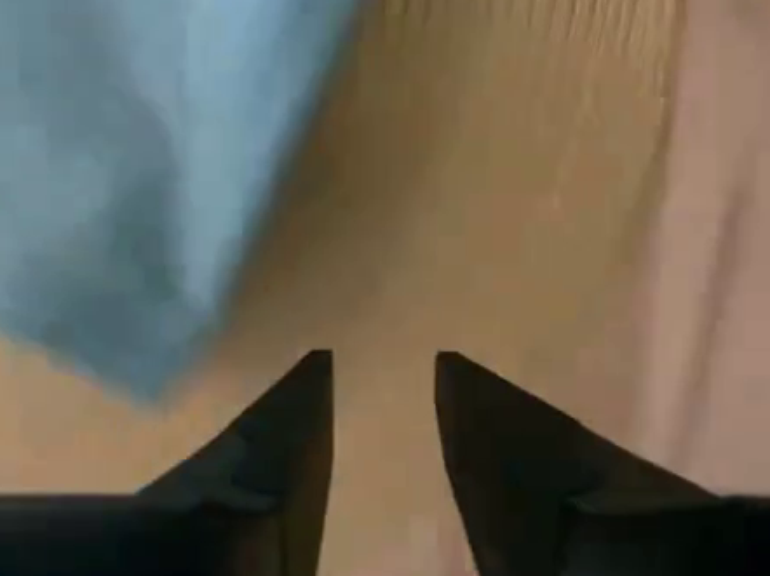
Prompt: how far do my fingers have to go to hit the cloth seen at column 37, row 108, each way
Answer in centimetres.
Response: Along the gripper's own axes, the cloth seen at column 37, row 108 is offset from the fingertips by 7.4 cm left, 4.8 cm up and 3.0 cm forward.

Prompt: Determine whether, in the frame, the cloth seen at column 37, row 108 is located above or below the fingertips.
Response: The cloth seen at column 37, row 108 appears above the fingertips in the frame.

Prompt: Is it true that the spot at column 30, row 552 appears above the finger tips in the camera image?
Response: No.

